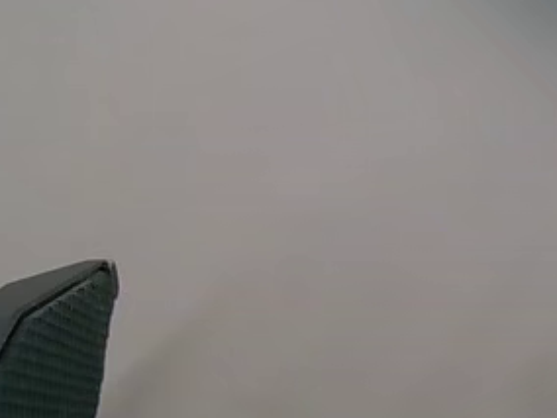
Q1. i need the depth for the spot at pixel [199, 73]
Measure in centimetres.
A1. ~21.4 centimetres

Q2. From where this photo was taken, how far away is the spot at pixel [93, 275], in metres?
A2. ~0.100 metres

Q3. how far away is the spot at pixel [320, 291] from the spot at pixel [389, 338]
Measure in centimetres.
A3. ~1.8 centimetres

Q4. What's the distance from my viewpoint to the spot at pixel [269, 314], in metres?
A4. ~0.153 metres

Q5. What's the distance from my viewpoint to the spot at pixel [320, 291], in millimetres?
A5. ~158 millimetres

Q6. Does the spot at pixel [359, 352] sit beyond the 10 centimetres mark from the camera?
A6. Yes

